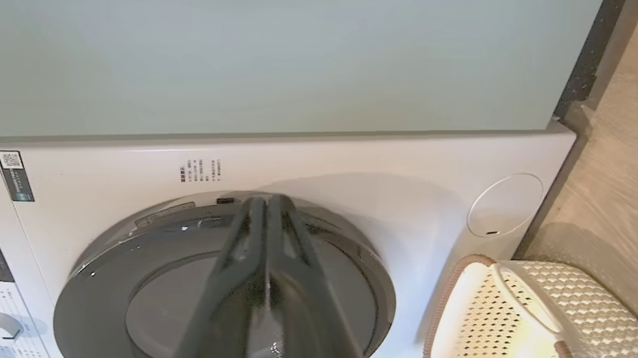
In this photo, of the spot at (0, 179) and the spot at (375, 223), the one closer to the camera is the spot at (0, 179).
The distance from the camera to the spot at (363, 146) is 47.2 cm.
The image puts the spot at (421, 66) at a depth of 43.3 cm.
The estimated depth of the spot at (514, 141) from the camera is 52.5 cm.
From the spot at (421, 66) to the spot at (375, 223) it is 21.9 cm.
